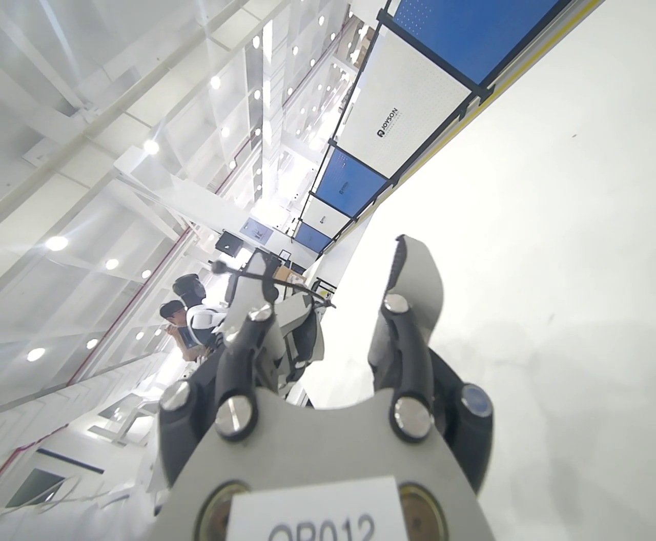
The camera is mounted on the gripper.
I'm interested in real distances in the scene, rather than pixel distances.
The segment joining the spot at (x=361, y=151) and the spot at (x=545, y=280) has a length of 3.18 m.
Of the spot at (x=445, y=76) and the spot at (x=447, y=173), the one farther from the camera is the spot at (x=445, y=76).
The spot at (x=438, y=143) lies at roughly 2.46 m from the camera.
The scene depth at the spot at (x=572, y=24) is 1.38 m.
Depth comparison of the spot at (x=364, y=66) and the spot at (x=361, y=151): the farther is the spot at (x=361, y=151).
Straight-line distance, the spot at (x=438, y=143) to the spot at (x=364, y=66): 1.05 m.
The scene depth at the spot at (x=545, y=280) is 0.17 m.
